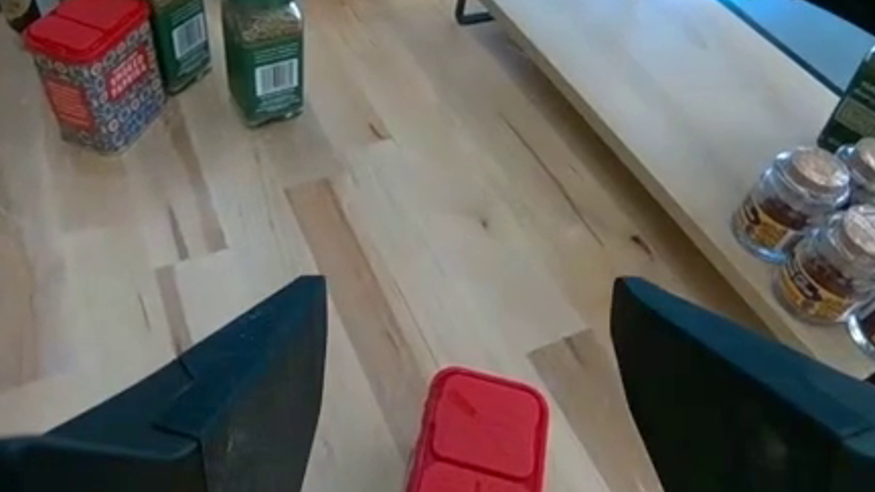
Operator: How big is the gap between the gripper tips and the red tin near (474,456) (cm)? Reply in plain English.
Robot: From the fingertips, the distance to the red tin near (474,456) comes to 15.4 cm.
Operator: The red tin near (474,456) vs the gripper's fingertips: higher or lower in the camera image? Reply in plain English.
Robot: In the camera image, the red tin near (474,456) appears lower than the gripper's fingertips.
